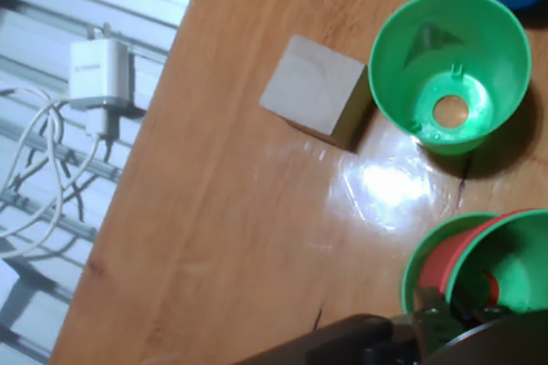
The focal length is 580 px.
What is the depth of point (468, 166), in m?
0.360
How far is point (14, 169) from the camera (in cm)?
42.8
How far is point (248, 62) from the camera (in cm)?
40.0
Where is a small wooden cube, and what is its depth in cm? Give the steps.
Location: (318, 94)
Edge pixels: (303, 129), (338, 53)
Size in the image = √((338 − 303)² + (129 − 53)²) = 84 px
Physical size ≈ 4.8 cm
Distance from the camera = focal length × physical size ÷ size in the image = 580 × 4.8 ÷ 84 = 33.1 cm
